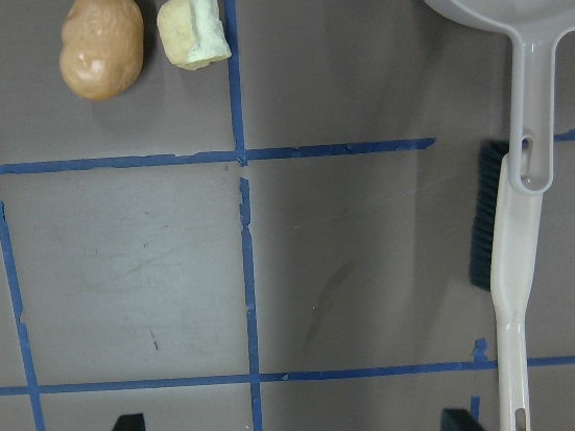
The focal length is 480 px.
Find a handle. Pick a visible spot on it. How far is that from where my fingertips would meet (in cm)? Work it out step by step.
Where the fingertips would meet: at (289, 425), depth ≈ 16.0 cm
Handle: at (533, 68), depth ≈ 37.7 cm
Ahead = object depth - fingertip depth = 37.7 - 16.0 = 21.7 cm
Right of the fingertips ≈ 20.8 cm
Down from the fingertips ≈ -20.1 cm
Total distance = √(ahead² + right² + down²) = √(21.7² + 20.8² + (-20.1)²) = 36.2 cm
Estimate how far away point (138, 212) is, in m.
0.47
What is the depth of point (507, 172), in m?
0.39
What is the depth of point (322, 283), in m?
0.49
